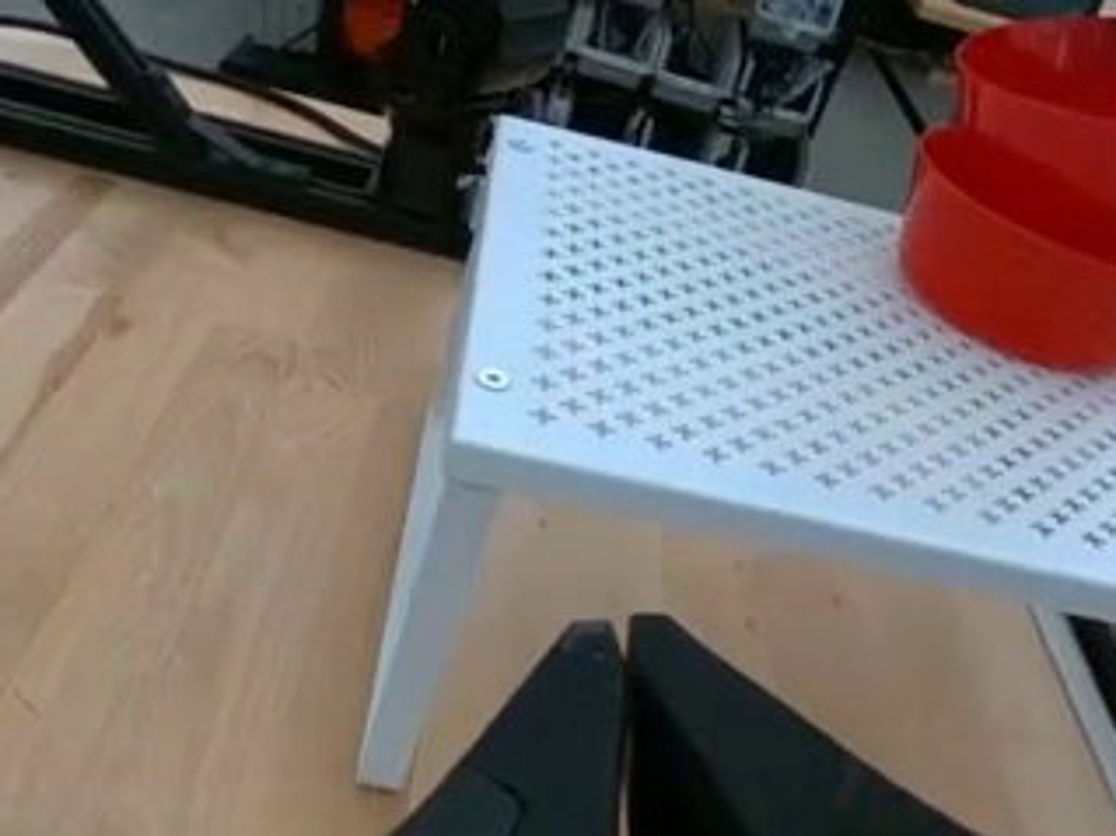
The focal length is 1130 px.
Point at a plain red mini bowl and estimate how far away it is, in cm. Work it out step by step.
Position in the image: (1065, 285)
Endpoints: (1015, 356), (1082, 198)
Size in pixels = √((1082 - 1015)² + (356 - 198)²) = 172 px
Actual size ≈ 5.7 cm
Depth = focal length × actual size / size in pixels = 1130 × 5.7 / 172 = 37.4 cm
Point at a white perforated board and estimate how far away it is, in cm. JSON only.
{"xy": [722, 386], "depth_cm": 34.7}
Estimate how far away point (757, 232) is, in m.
0.447
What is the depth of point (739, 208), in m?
0.461
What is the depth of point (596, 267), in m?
0.393
